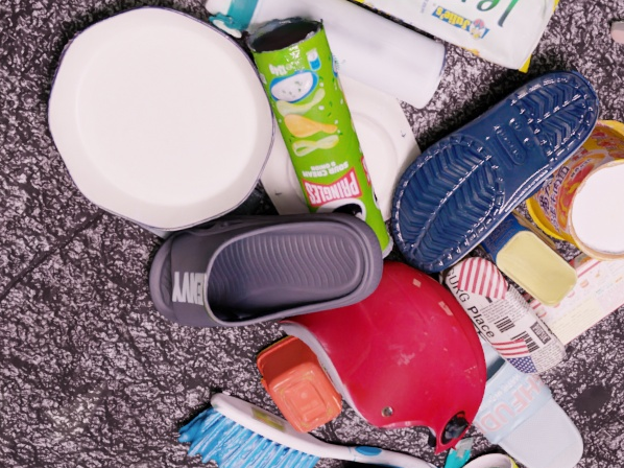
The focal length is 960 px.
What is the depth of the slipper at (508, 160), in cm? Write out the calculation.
Edges: (396, 246), (586, 80)
Physical span across the view: about 25.9 cm
Span in the image = sqrt((586 - 396)^2 + (246 - 80)^2) = 252 px
Distance = focal length * physical span / span in the image = 960 * 25.9 / 252 = 98.7 cm
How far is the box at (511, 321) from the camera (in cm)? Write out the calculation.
Edges: (454, 264), (548, 370)
Physical span across the view: about 15.3 cm
Span in the image = sqrt((548 - 454)^2 + (370 - 264)^2) = 142 px
Distance = focal length * physical span / span in the image = 960 * 15.3 / 142 = 103.4 cm
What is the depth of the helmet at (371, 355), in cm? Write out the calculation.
Edges: (319, 312), (444, 451)
Physical span across the view: about 19.5 cm
Span in the image = sqrt((444 - 319)^2 + (451 - 312)^2) = 187 px
Distance = focal length * physical span / span in the image = 960 * 19.5 / 187 = 100.1 cm
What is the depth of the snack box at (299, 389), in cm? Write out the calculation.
Edges: (274, 342), (324, 424)
Physical span across the view: about 10.6 cm
Span in the image = sqrt((324 - 274)^2 + (424 - 342)^2) = 96 px
Distance = focal length * physical span / span in the image = 960 * 10.6 / 96 = 106.0 cm
